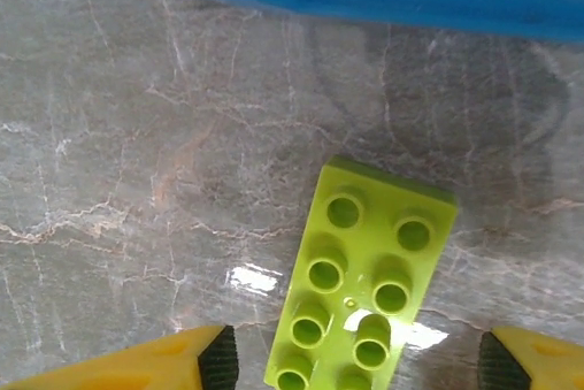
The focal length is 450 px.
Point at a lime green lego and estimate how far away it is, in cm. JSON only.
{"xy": [360, 288], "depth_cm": 10.7}
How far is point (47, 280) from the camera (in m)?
0.133
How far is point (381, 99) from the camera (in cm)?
10.4
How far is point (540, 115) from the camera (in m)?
0.100
